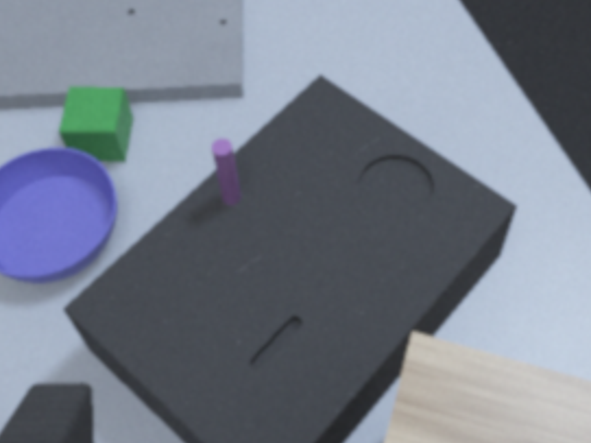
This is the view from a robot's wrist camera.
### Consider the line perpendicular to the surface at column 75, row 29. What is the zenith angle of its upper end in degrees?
0 degrees

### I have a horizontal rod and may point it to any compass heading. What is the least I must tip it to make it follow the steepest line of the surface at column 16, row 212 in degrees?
1 degree

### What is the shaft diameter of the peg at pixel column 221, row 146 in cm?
0.8 cm

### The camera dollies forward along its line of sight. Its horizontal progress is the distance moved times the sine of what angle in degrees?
29 degrees

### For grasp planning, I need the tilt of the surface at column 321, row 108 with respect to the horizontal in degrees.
0 degrees

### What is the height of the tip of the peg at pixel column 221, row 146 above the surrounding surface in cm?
4.0 cm

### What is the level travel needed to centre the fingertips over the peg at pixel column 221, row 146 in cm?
17.0 cm

